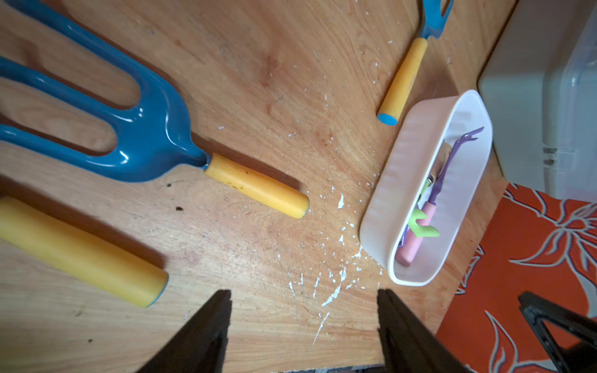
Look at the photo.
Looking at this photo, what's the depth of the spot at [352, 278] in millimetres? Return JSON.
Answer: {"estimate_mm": 323}
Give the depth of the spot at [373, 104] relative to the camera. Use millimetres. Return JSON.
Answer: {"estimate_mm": 257}
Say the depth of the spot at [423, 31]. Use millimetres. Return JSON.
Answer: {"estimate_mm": 257}
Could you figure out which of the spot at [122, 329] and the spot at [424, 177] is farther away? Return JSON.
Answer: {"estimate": "spot at [424, 177]"}
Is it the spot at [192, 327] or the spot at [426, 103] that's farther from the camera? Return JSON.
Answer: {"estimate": "spot at [426, 103]"}
